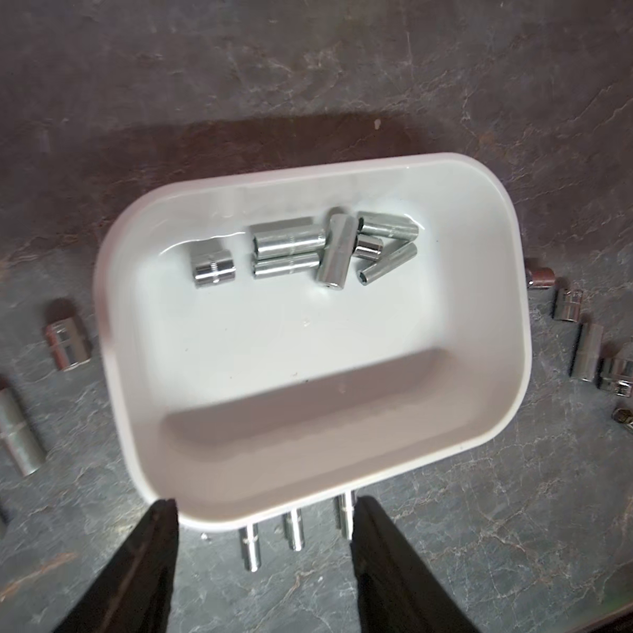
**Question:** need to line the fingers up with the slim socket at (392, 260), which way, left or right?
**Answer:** right

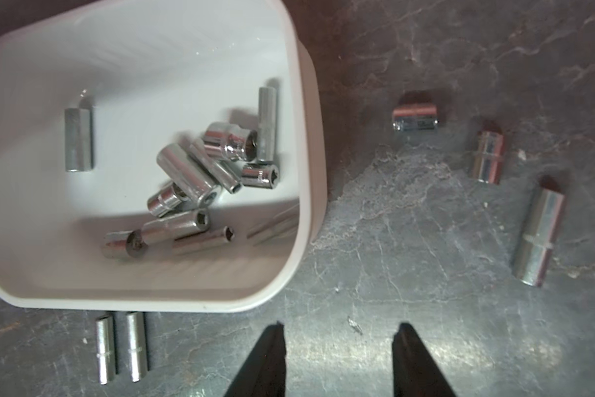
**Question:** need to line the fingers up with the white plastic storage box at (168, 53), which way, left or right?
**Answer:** left

